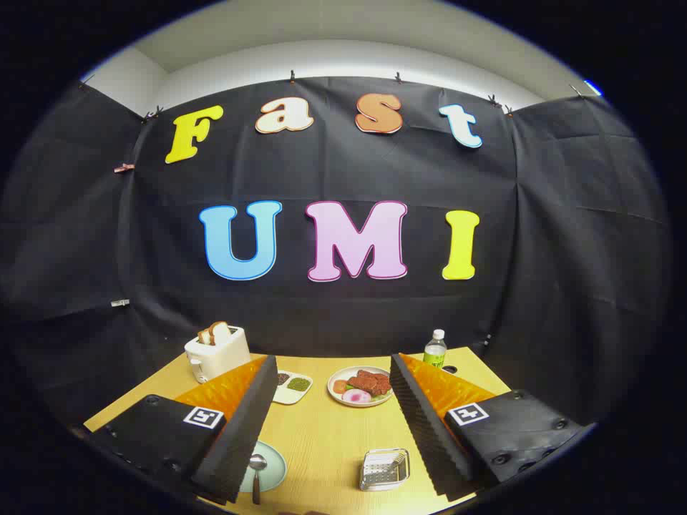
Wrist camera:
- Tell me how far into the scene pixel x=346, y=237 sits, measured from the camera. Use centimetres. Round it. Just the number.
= 84
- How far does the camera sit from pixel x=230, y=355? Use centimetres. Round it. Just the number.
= 60
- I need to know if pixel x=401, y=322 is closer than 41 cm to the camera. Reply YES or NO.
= NO
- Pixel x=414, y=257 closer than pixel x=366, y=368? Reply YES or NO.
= NO
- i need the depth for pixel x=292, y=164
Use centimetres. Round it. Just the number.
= 81
